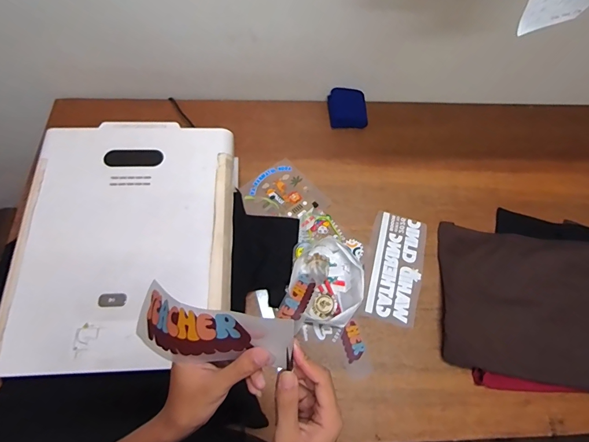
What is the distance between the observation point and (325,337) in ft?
2.65

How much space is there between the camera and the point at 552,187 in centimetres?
103.8

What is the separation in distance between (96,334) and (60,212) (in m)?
0.26

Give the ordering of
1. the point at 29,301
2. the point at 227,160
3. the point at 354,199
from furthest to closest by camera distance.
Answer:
the point at 354,199
the point at 227,160
the point at 29,301

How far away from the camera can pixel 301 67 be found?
1.01 m

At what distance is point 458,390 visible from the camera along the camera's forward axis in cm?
78.3

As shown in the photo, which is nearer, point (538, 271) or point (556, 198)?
point (538, 271)

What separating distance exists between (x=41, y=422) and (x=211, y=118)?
80.8 centimetres

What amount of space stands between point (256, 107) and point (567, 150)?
0.97m

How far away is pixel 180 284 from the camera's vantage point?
66.5 cm

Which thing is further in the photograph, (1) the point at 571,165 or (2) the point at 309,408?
(1) the point at 571,165

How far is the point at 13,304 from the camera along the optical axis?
24.88 inches

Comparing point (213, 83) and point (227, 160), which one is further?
point (213, 83)

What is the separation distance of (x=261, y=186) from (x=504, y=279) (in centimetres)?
64.0

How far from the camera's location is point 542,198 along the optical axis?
101.7 cm

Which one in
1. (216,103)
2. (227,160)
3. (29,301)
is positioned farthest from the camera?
(216,103)

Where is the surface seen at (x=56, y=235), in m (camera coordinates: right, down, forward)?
(-0.461, 0.029, 0.690)

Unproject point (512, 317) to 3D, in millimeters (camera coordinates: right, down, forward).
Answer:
(495, 220, 807)

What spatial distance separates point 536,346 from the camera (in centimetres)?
77.5

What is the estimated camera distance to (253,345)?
34.6 centimetres

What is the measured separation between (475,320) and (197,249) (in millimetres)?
643

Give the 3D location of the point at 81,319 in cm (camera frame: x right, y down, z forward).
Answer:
(-37.8, 17.5, 63.1)

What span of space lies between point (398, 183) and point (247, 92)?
0.52m
